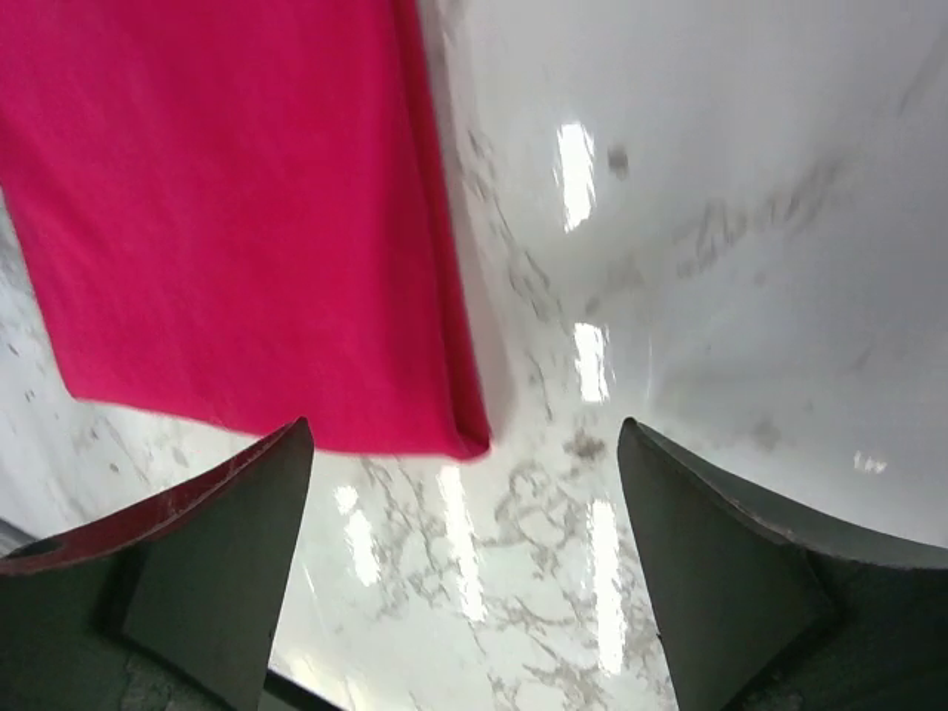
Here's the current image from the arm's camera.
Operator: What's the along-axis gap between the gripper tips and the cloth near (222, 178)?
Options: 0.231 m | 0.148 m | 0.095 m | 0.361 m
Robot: 0.095 m
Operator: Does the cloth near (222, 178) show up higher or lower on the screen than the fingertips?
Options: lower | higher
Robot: higher
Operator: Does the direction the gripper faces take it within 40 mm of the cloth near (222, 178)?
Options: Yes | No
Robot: No
